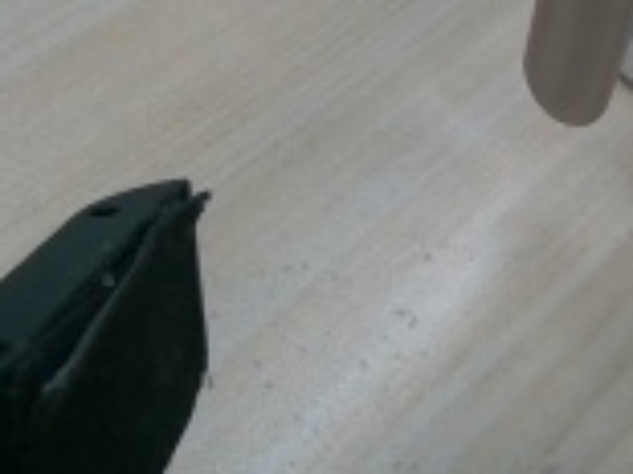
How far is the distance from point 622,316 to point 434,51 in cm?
7.2

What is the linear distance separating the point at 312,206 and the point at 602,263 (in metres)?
0.06

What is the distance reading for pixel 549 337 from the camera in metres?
0.15

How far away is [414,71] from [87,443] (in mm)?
128

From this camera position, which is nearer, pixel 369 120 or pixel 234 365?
pixel 234 365

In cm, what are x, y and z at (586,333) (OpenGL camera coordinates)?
(4.7, -1.7, -14.9)

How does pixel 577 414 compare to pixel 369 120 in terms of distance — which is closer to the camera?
pixel 577 414

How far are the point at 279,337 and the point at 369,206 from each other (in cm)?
3.1

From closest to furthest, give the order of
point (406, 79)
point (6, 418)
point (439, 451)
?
point (6, 418) → point (439, 451) → point (406, 79)

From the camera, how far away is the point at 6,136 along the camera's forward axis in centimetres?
18.2

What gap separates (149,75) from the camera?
189 millimetres

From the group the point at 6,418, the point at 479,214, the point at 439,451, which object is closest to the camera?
the point at 6,418

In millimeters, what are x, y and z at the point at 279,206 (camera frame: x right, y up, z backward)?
(-6, 6, -169)

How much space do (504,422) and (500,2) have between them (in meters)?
0.10

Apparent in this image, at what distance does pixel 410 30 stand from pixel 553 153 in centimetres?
4.5

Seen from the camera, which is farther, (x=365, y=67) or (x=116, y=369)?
(x=365, y=67)

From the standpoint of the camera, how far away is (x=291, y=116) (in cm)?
18.1

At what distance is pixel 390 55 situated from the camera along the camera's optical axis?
189mm

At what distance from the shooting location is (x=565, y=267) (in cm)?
15.7

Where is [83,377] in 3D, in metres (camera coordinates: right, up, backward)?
(-0.018, -0.011, -0.074)

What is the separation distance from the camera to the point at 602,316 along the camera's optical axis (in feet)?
0.49

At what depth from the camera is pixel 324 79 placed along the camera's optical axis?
0.611 feet

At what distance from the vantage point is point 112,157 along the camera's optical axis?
0.584 ft
